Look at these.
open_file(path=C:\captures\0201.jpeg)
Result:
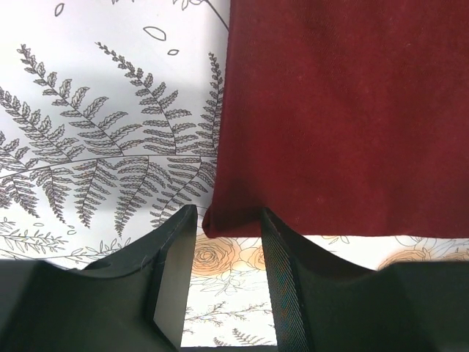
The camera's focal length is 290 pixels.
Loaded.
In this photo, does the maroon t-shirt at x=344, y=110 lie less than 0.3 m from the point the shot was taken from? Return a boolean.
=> True
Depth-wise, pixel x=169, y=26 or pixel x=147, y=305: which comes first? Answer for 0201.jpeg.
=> pixel x=147, y=305
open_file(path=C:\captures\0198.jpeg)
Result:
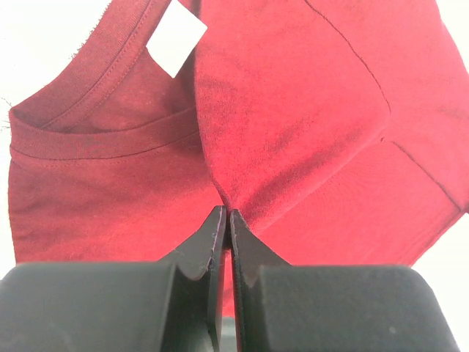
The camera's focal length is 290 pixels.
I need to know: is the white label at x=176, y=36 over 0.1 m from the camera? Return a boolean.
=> True
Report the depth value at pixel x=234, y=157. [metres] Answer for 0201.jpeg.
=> 0.134
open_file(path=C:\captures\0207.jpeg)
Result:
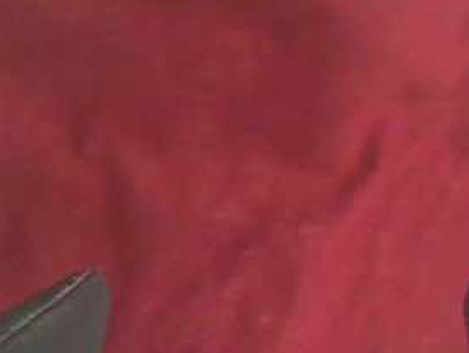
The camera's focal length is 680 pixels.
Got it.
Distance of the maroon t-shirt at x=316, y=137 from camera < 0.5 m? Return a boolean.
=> True
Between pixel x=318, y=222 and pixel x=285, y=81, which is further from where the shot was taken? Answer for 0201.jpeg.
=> pixel x=318, y=222
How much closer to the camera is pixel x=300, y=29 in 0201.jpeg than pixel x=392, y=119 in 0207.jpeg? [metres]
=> 0.140
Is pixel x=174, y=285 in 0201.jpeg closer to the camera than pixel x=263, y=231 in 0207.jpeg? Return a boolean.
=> True
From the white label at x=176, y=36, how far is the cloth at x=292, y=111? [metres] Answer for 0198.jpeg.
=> 0.114
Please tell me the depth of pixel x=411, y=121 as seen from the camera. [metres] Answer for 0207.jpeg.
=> 0.249
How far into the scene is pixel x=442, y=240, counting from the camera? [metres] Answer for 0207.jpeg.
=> 0.265
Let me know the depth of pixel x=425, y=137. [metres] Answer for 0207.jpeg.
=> 0.253
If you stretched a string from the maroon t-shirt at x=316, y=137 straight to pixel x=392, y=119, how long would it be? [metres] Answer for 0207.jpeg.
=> 0.032
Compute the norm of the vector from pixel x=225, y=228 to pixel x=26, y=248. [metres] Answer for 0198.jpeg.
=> 0.161
